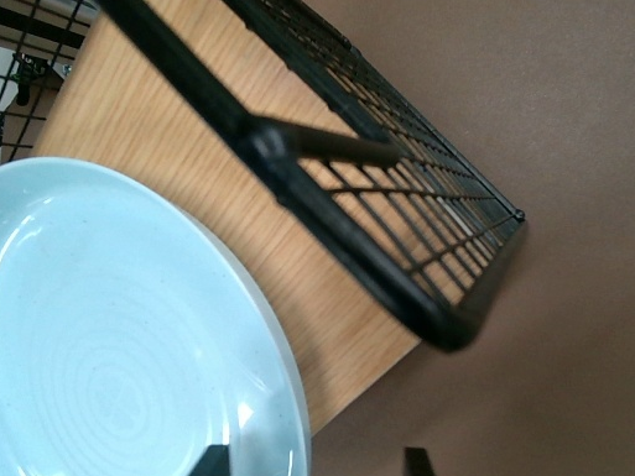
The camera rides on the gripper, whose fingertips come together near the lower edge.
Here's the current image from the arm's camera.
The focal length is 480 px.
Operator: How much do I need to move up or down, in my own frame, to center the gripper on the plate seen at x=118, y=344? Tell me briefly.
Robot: Around 1.6in up, I think.
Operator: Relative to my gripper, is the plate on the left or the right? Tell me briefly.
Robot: Left, no doubt.
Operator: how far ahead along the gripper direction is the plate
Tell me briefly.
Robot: Approx. 0.9in.
